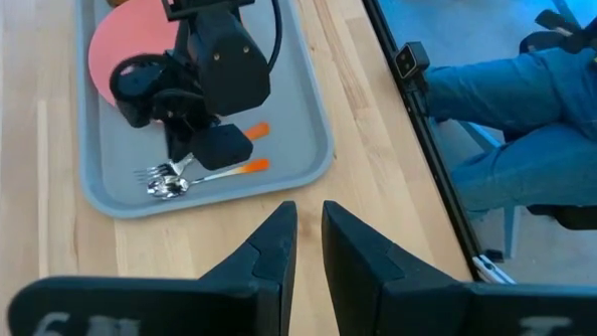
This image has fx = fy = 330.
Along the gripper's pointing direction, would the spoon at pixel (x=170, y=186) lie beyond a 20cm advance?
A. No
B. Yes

B

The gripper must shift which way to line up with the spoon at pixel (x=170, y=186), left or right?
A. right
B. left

B

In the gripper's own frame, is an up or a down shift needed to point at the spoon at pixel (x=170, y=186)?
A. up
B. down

B

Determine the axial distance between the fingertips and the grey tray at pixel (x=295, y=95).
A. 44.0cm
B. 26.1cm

A

